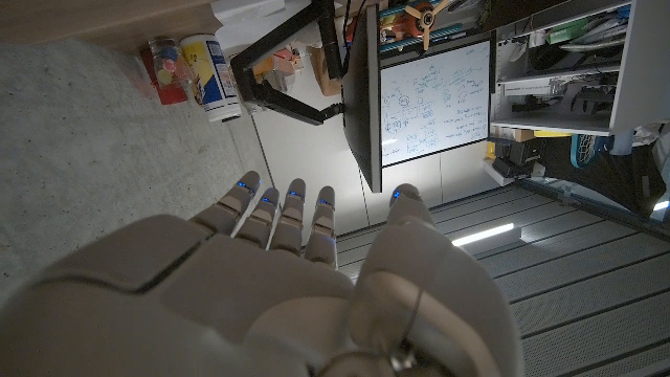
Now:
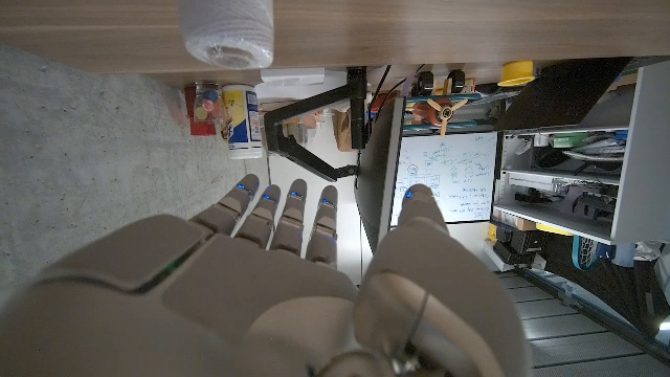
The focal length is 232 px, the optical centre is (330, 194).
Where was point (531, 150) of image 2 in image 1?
[526, 53]
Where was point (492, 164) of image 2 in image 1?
[486, 78]
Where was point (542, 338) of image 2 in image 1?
[541, 239]
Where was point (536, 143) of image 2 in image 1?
[532, 44]
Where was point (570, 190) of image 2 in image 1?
[568, 88]
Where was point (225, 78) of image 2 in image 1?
[179, 28]
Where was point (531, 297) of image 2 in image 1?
[531, 205]
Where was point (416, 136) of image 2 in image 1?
[403, 64]
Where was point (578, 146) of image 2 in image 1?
[577, 36]
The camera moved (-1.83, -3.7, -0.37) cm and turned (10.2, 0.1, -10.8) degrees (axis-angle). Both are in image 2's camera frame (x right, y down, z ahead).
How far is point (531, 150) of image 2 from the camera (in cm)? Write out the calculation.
In image 1: (526, 53)
Lens distortion: small, but non-square pixels can throw off triangulation
Estimated depth ≈ 200.6 cm
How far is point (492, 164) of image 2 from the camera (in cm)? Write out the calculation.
In image 1: (486, 78)
Lens distortion: small, but non-square pixels can throw off triangulation
Estimated depth ≈ 206.1 cm
